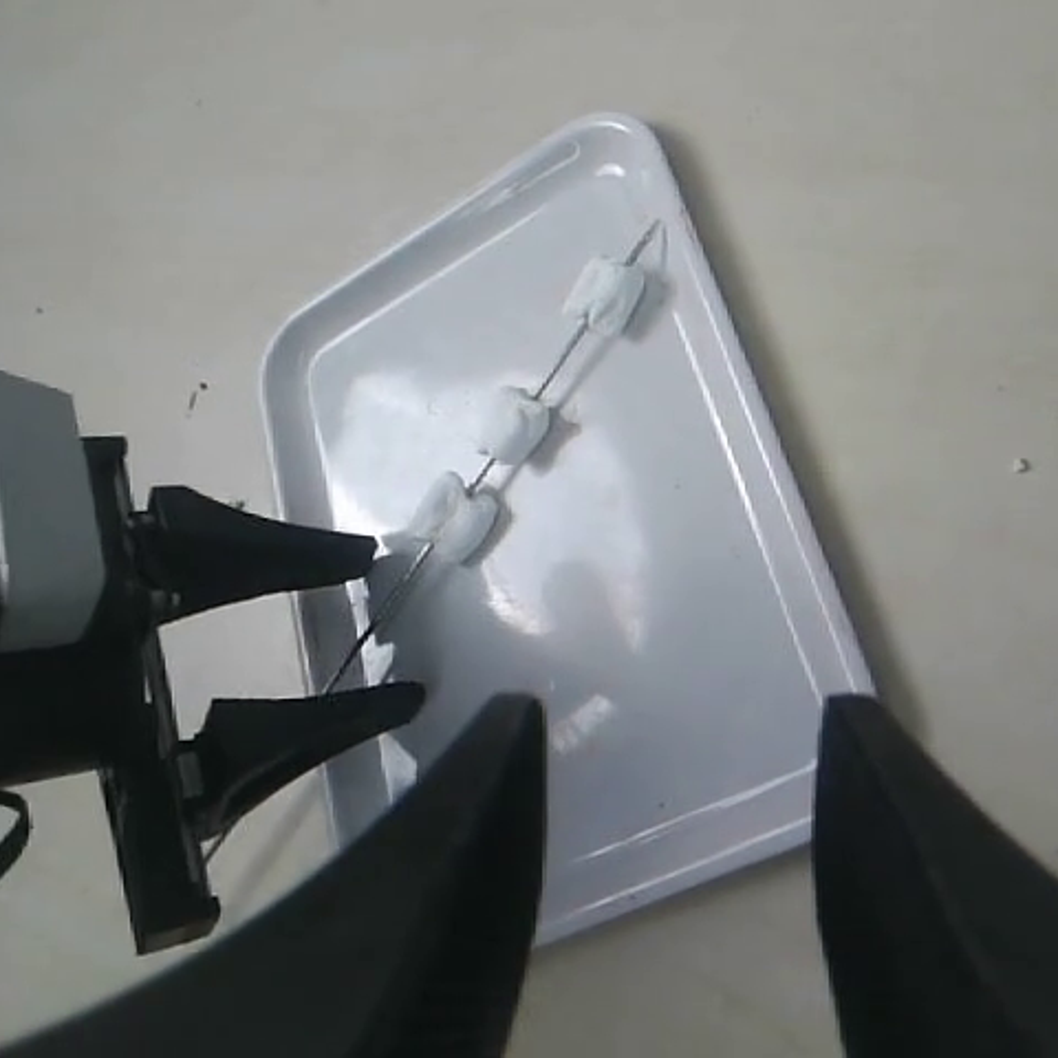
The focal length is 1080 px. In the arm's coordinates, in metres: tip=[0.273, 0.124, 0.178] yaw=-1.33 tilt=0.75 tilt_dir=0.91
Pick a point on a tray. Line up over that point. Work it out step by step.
Tray: at (651, 594)
Going straight down, the gripper lands at: (1042, 746)
Error right in the picture: about -0.118 m
Error up in the picture: about 0.043 m
Picture right, in the arm's axes = (cos(yaw), sin(yaw)) = (cos(-1.33), sin(-1.33)) = (0.238, -0.971)
Picture up, in the arm's axes = (-sin(yaw), cos(yaw)) = (0.971, 0.238)
Move = error right * picture right + error up * picture up = -0.118 * (0.238, -0.971) + 0.043 * (0.971, 0.238) = (0.014, 0.125) m
Goal = tip + move = (0.273, 0.124) + (0.014, 0.125) = (0.287, 0.249) m
Distance to move = sqrt(0.014^2 + 0.125^2) = 0.126 m
Already lined up (within 0.02 m)? 0.126 >= 0.02, so no
